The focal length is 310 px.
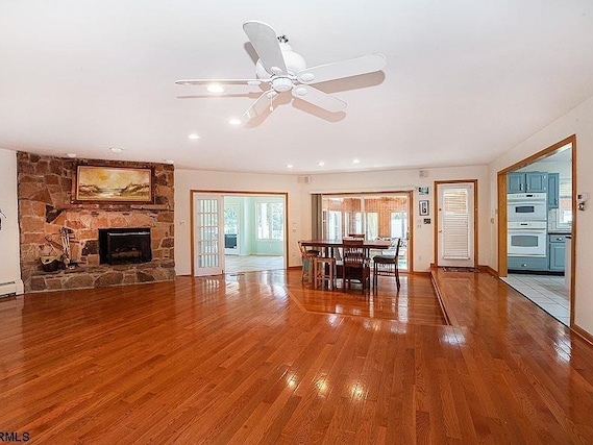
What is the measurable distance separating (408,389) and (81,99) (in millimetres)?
3869

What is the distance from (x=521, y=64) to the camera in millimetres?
2313

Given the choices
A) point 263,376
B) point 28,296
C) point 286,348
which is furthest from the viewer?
point 28,296

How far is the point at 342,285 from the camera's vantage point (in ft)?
20.1

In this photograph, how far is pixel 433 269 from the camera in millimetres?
7230

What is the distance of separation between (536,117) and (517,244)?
373cm

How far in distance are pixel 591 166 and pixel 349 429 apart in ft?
11.0

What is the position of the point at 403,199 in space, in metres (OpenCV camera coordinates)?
(2.68, -0.57, 7.74)

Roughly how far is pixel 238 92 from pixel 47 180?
16.8ft

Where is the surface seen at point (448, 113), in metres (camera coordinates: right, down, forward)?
(1.69, -1.21, 3.43)

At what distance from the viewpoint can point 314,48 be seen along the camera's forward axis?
2104 mm

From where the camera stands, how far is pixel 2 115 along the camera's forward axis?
3.50m

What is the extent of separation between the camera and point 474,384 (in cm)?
240

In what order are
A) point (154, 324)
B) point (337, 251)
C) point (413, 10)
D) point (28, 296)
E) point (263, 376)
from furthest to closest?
point (337, 251)
point (28, 296)
point (154, 324)
point (263, 376)
point (413, 10)

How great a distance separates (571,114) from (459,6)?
2688 mm

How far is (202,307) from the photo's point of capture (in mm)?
4649

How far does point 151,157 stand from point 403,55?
206 inches

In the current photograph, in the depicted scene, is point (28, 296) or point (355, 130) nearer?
point (355, 130)

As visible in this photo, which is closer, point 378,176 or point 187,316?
point 187,316

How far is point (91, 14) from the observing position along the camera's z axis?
1.75 metres

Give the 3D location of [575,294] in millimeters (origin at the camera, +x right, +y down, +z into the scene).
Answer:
(3037, 781, 3356)

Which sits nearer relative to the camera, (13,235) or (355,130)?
(355,130)

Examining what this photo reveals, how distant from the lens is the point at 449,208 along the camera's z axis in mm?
7184
